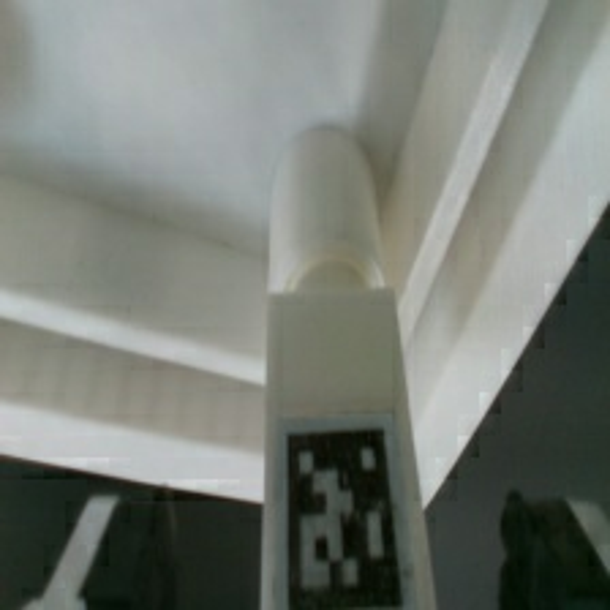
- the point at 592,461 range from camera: 219 mm
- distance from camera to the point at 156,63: 118 mm
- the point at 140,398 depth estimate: 150 mm
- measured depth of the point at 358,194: 119 mm
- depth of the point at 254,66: 119 mm
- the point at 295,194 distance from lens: 120 mm
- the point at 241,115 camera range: 126 mm
